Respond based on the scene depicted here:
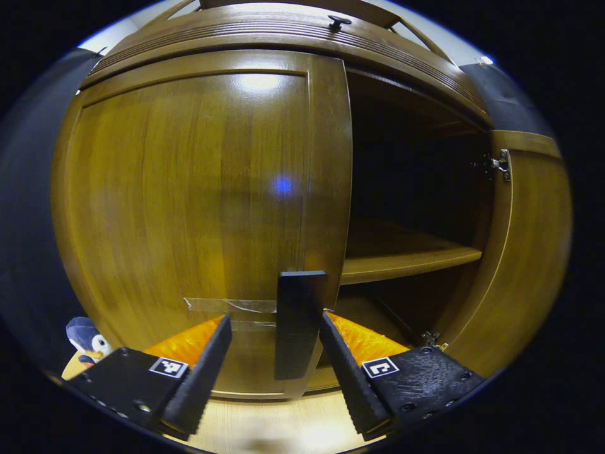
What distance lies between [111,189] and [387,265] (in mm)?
244

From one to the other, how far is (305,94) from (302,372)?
0.844ft

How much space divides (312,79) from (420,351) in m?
0.199

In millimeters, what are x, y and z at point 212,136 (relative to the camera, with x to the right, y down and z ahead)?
(-57, -67, 109)

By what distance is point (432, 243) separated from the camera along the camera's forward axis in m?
0.256

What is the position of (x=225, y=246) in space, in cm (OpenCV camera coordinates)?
(-5.3, 1.5, 13.1)

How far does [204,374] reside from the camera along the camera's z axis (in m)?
0.061

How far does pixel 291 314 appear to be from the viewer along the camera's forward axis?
0.375ft

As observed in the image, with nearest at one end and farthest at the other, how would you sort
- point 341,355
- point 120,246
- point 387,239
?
point 341,355
point 120,246
point 387,239

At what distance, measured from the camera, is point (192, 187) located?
0.115m

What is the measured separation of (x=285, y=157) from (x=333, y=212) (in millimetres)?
53

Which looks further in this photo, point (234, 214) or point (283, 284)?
point (234, 214)

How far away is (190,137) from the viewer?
105mm

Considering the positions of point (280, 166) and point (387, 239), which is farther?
point (387, 239)

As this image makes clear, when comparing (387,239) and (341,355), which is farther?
(387,239)

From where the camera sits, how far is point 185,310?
0.138 metres

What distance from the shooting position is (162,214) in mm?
114

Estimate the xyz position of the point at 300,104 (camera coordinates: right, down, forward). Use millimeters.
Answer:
(1, -95, 115)

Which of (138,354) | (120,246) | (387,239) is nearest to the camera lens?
(138,354)

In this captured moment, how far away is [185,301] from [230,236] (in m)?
0.079

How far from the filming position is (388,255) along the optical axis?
0.656ft

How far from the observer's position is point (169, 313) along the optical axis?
13.6 centimetres

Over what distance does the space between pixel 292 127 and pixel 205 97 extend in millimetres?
66
